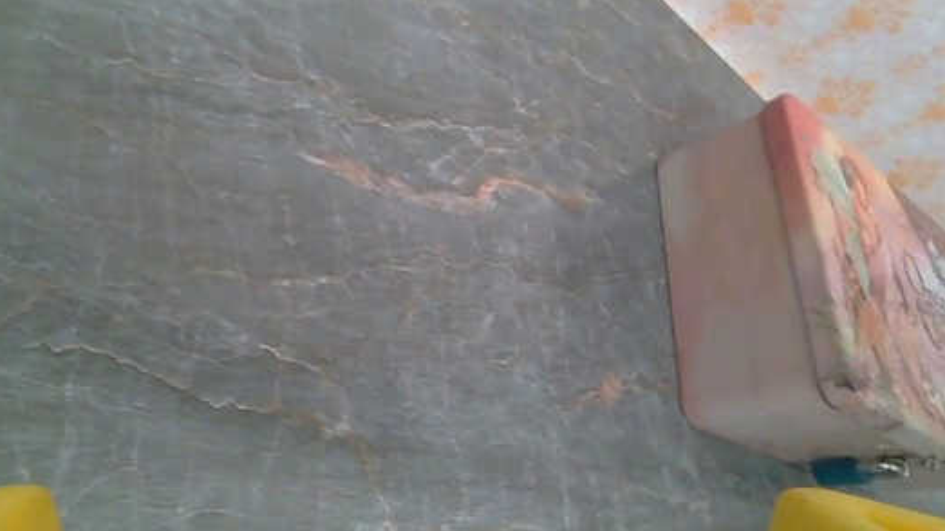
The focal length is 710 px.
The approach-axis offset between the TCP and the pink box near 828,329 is 0.212 metres.
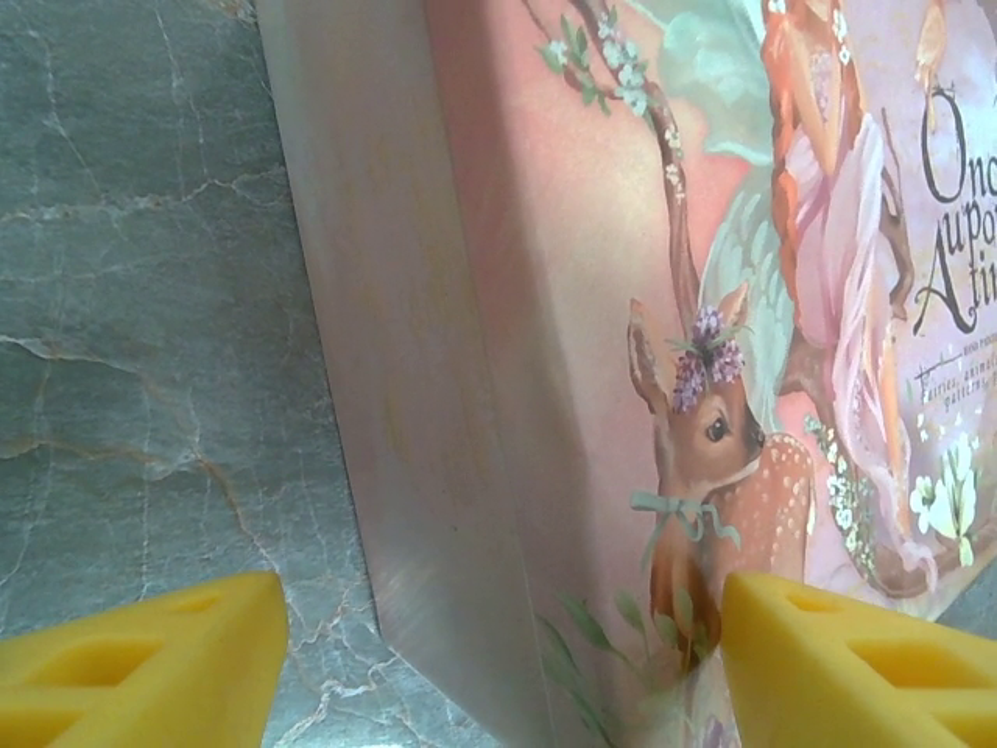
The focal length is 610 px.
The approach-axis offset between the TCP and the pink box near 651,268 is 0.012 metres.
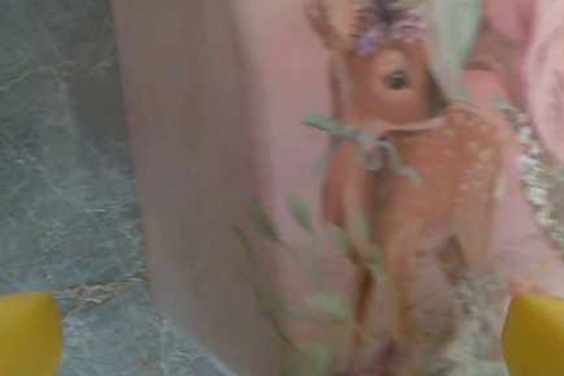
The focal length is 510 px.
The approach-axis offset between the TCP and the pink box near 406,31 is 0.022 metres.
